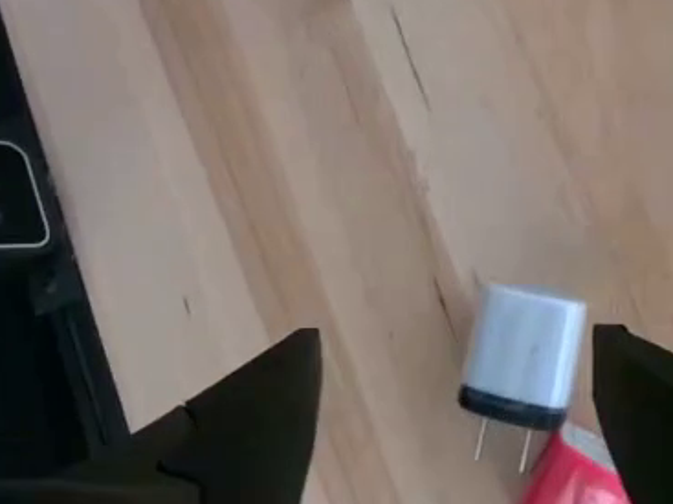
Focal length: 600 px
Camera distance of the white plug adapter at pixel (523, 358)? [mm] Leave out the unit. 154
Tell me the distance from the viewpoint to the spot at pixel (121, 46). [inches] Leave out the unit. 9.7
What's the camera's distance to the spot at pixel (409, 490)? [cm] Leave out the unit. 19.7
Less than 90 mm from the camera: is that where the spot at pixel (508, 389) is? No.
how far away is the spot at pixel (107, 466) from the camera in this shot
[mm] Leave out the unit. 64
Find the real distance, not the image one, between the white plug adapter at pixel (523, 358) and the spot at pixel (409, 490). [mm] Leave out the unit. 71
